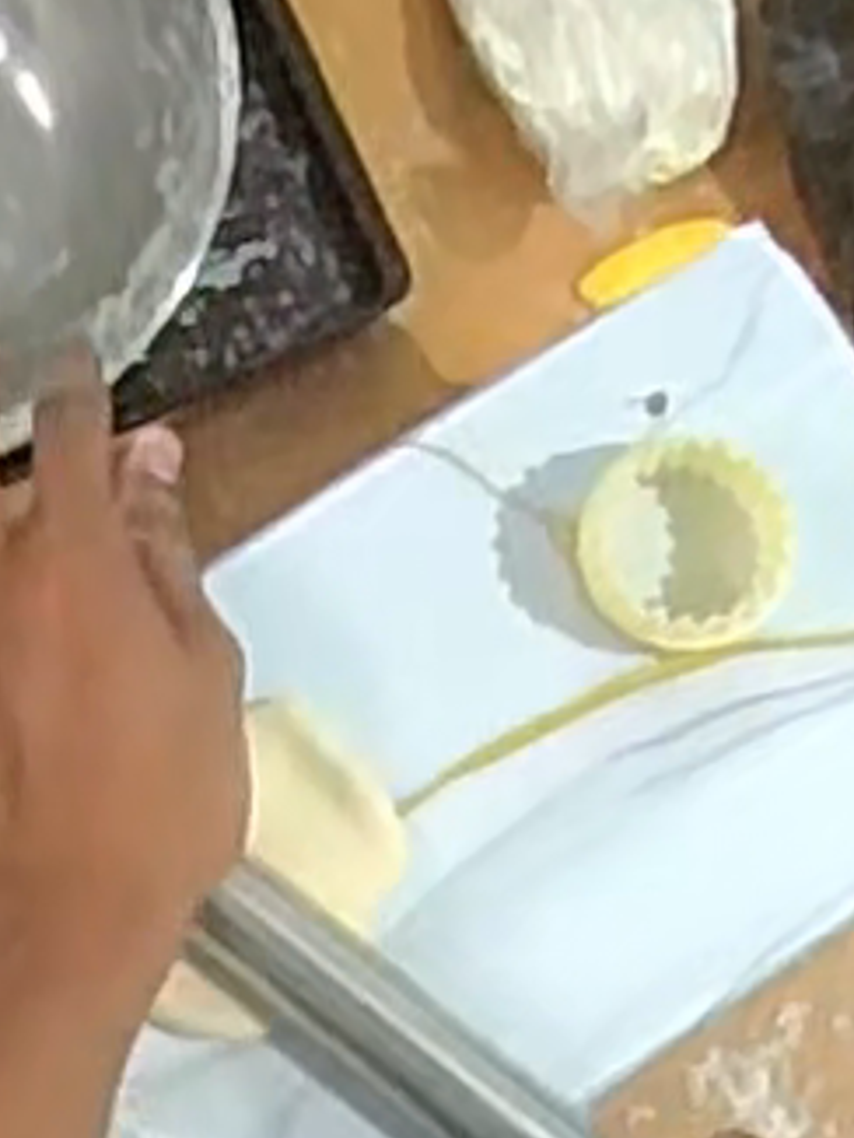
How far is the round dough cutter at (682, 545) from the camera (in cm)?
57.6
